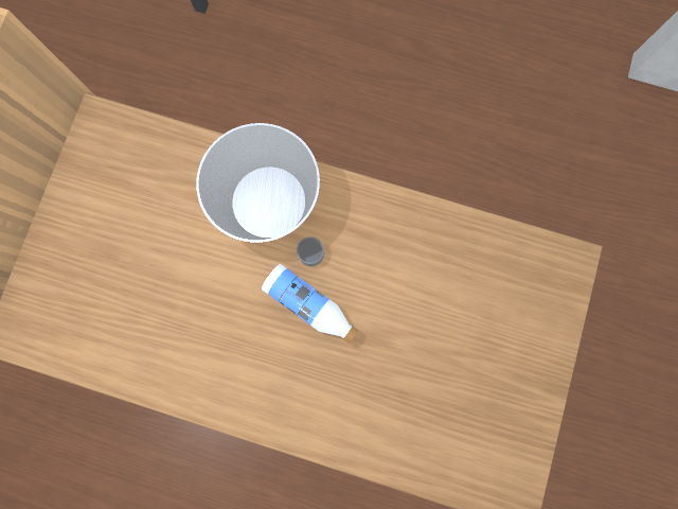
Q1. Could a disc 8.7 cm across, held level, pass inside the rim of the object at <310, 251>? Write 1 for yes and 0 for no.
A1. 0

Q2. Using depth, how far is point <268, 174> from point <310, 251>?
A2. 17.2 cm.

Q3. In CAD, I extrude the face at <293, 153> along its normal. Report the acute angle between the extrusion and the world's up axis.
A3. 78°.

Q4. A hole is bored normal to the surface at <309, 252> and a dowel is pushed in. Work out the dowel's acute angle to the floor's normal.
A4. 0°.

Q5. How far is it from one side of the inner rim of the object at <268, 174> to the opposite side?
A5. 19.7 cm.

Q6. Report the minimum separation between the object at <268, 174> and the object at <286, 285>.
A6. 4.5 cm.

